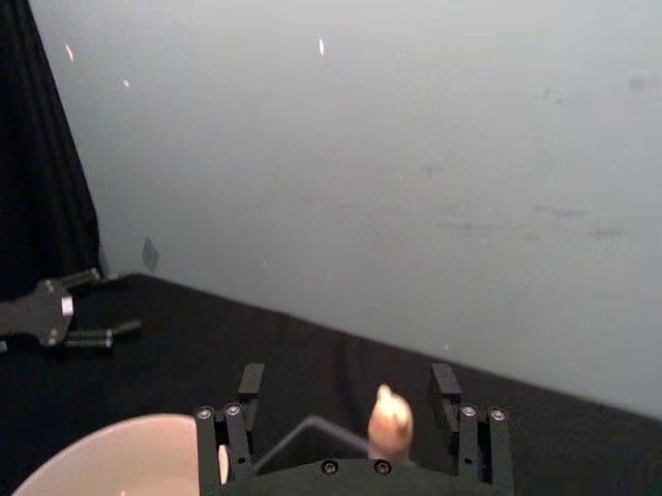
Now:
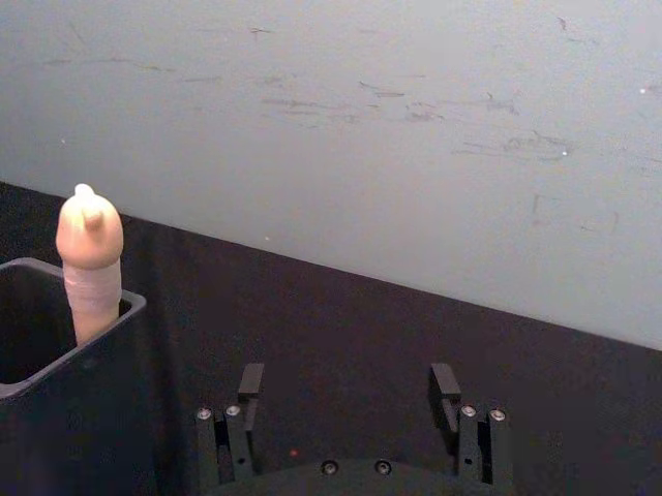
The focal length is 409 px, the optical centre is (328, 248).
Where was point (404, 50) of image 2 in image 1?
[581, 173]
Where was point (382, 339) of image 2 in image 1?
[595, 471]
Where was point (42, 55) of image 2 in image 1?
[253, 201]
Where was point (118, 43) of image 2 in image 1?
[310, 188]
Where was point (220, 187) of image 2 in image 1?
[399, 300]
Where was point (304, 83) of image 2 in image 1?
[477, 208]
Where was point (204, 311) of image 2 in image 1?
hidden
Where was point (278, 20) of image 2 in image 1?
[450, 159]
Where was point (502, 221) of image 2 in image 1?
out of view
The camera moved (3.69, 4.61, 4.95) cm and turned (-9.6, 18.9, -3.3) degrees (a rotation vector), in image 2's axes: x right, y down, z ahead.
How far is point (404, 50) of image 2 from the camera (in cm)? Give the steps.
In image 1: (581, 173)
Lens distortion: small
Corrected for the turn = (581, 173) rotated by (9.6, -18.9, 3.3) degrees = (432, 124)
Disparity in y = 124 - 50 = 74 px
Pixels from centre = 124 - 248 = -124 px
Depth = (focal length · move down - pixels from centre · move ahead) / disparity = (409 · 4.61 - (-124) · 4.95) / 74 = (1885.49 - (-613.8)) / 74 = 2499.29 / 74 = 33.8 cm
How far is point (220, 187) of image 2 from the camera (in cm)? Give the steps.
In image 1: (399, 300)
Lens distortion: small
Corrected for the turn = (399, 300) rotated by (9.6, -18.9, 3.3) degrees = (261, 231)
Disparity in y = 231 - 187 = 44 px
Pixels from centre = 231 - 248 = -17 px
Depth = (focal length · move down - pixels from centre · move ahead) / disparity = (409 · 4.61 - (-17) · 4.95) / 44 = (1885.49 - (-84.15)) / 44 = 1969.64 / 44 = 44.8 cm
